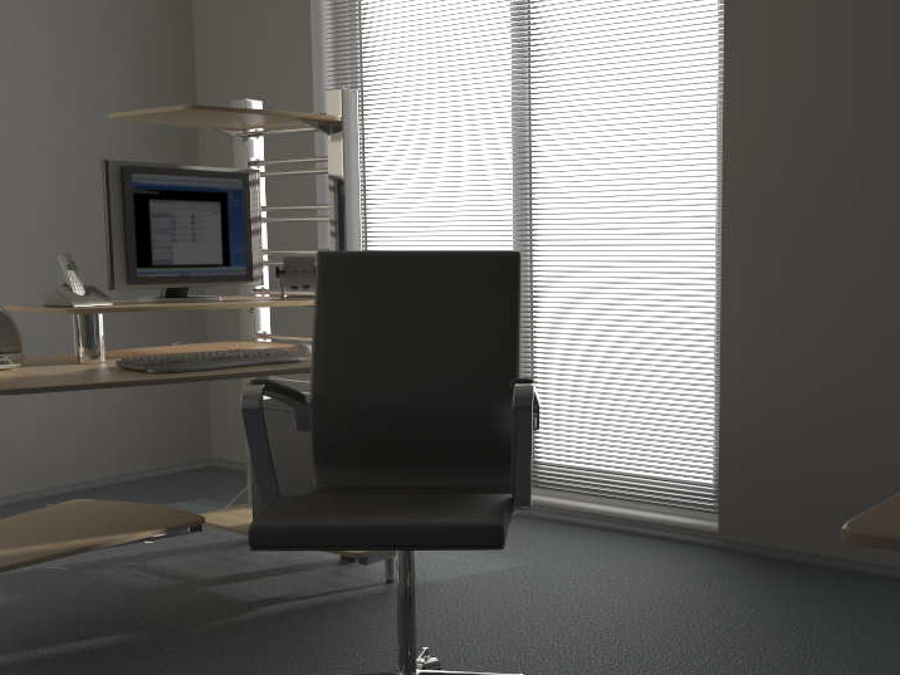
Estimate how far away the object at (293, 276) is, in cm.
362.8
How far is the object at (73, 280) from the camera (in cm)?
319.6
